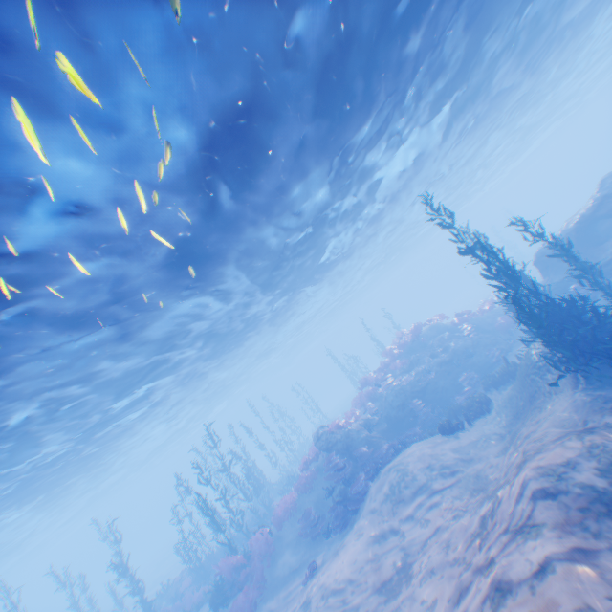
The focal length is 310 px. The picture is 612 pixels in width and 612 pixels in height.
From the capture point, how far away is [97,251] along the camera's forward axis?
28.2 feet

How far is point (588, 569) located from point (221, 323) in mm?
18995

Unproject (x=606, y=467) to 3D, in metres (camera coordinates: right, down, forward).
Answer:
(4.82, 2.58, 4.91)

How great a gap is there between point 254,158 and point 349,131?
4546mm

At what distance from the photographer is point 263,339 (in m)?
33.6

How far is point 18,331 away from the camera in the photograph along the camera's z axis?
9.09m

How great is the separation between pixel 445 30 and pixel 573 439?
1320 centimetres

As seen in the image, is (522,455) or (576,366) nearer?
(522,455)

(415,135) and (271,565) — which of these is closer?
(271,565)

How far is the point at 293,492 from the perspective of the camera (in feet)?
57.5

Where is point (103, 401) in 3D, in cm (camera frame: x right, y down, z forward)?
(-1175, 553, 1778)

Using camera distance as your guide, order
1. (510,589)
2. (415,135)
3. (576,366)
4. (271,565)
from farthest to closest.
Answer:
(415,135) → (271,565) → (576,366) → (510,589)

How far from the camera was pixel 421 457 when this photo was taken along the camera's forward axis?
39.1ft

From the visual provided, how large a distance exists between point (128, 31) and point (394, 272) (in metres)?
65.7

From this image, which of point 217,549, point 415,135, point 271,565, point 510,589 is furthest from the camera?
point 217,549

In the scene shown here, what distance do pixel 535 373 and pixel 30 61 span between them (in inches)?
563

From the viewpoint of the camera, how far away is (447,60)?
490 inches

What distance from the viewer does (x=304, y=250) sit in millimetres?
19328

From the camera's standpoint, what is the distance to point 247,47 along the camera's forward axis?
6.74 metres

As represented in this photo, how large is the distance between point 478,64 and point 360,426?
19.5 metres

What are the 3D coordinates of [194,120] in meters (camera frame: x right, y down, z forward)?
(-2.67, -4.43, 7.33)

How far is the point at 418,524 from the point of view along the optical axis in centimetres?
923

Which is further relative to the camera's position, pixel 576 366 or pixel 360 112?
pixel 360 112
